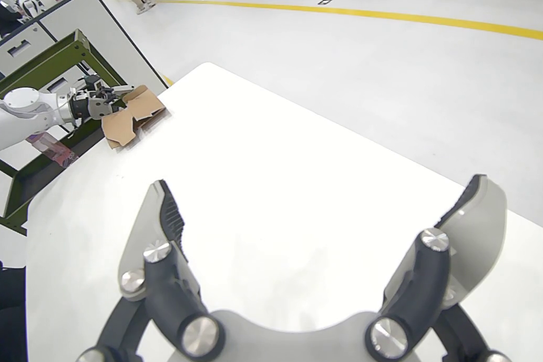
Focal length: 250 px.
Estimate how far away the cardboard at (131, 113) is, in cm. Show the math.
Actual span: about 15.1 cm
Edges: (106, 138), (153, 93)
Apparent span = sqrt((153 - 106)^2 + (138 - 93)^2) = 65 px
Distance = focal length * actual span / apparent span = 250 * 15.1 / 65 = 58.1 cm
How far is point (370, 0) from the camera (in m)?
2.147
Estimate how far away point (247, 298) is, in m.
0.286
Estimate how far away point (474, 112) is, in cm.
110.4
